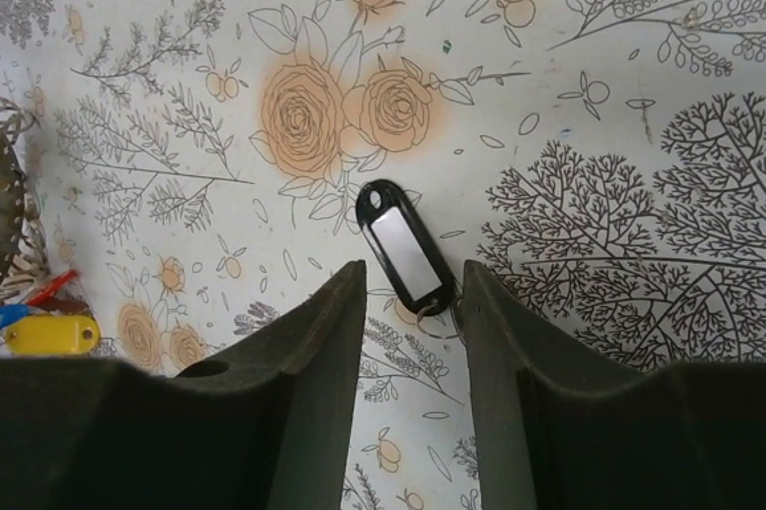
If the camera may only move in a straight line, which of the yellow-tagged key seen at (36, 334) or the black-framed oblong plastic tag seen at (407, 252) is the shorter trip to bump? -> the black-framed oblong plastic tag
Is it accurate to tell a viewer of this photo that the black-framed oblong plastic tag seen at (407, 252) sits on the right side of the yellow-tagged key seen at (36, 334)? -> yes
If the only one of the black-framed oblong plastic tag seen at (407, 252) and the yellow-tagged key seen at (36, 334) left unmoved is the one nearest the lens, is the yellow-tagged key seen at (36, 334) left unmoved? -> no
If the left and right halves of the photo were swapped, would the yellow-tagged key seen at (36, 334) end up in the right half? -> yes
